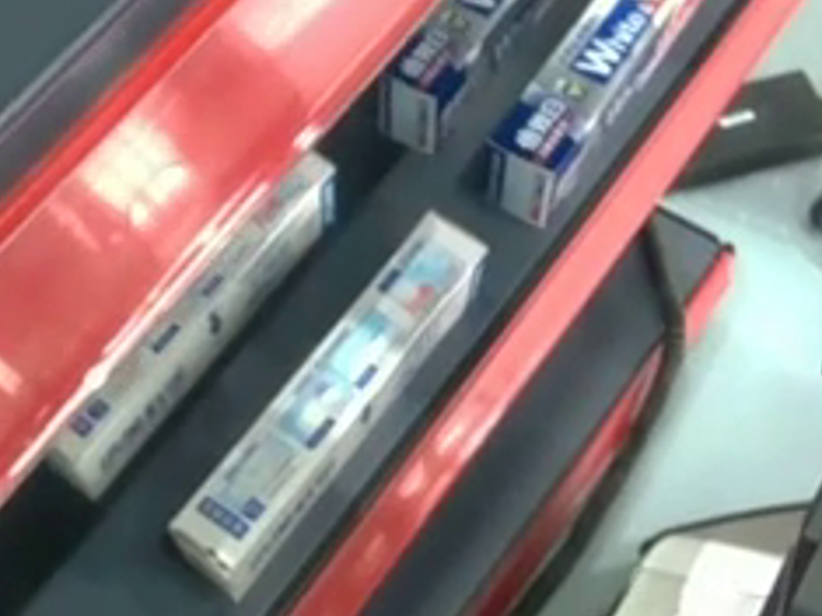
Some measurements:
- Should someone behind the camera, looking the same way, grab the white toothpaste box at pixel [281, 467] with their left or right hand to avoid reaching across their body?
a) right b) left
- b
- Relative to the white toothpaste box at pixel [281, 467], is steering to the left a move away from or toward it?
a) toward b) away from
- a
